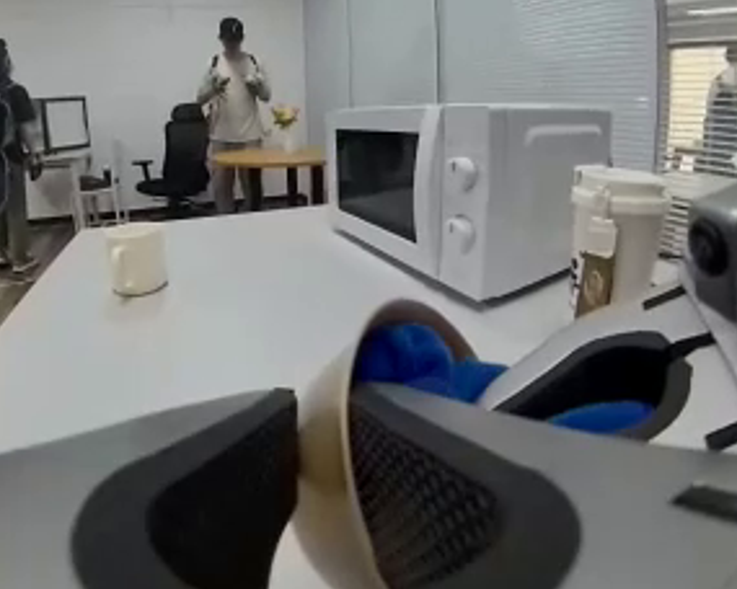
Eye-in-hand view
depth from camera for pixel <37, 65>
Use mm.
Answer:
2277 millimetres
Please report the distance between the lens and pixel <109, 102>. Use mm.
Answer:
2707 millimetres
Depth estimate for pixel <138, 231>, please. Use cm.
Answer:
49.1 centimetres
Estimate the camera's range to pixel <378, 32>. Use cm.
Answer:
208.6 centimetres
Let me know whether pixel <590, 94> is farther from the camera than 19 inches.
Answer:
Yes
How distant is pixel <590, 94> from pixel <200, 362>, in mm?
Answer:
1387 millimetres
